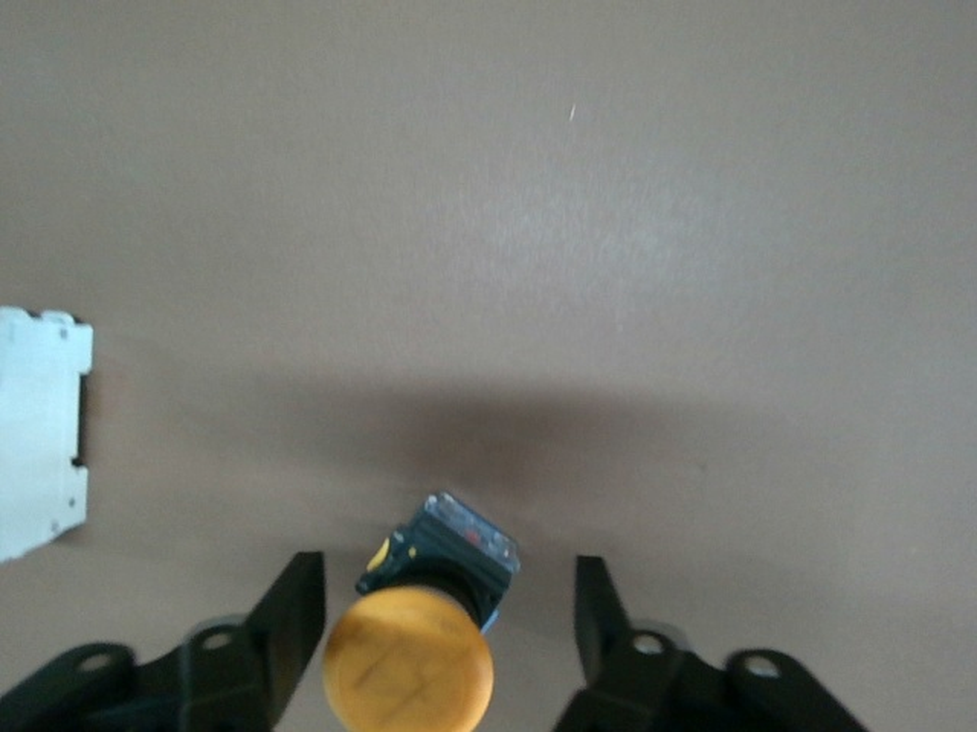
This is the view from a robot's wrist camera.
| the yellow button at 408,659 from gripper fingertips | 3.6 centimetres. |
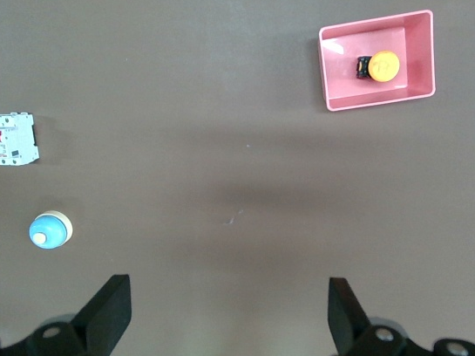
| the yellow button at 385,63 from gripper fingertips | 37.0 centimetres. |
